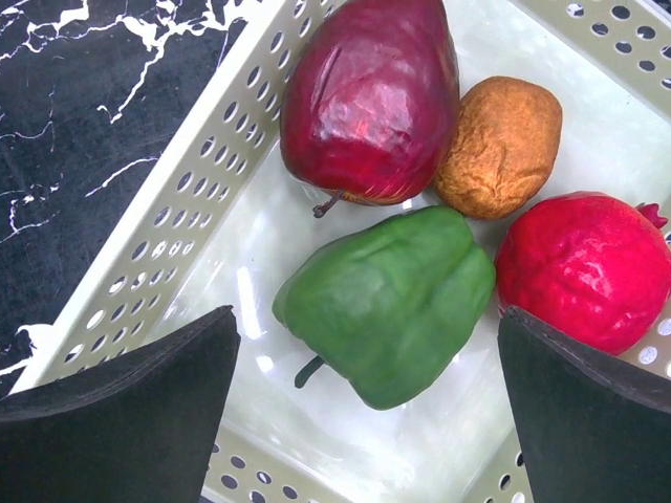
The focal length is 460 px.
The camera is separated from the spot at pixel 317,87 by 160 millimeters.
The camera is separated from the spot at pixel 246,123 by 185 millimeters.
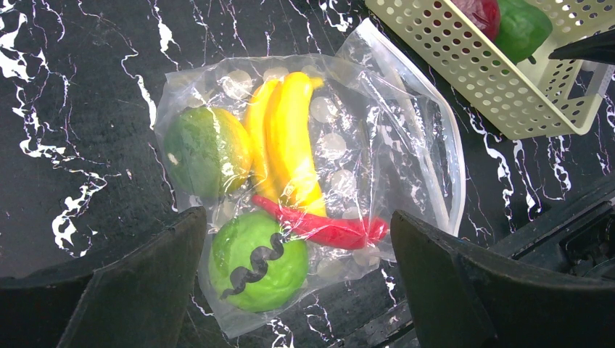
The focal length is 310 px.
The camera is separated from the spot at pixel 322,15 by 351 millimeters.
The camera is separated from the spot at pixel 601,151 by 478 millimeters.
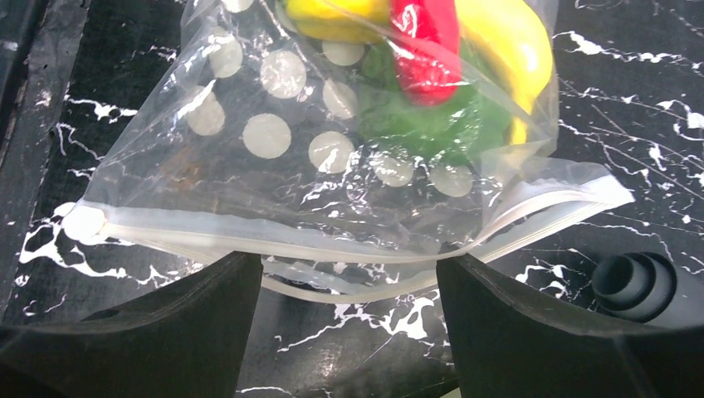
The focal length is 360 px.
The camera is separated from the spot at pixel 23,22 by 223 millimeters.
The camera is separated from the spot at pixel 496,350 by 87 millimeters.
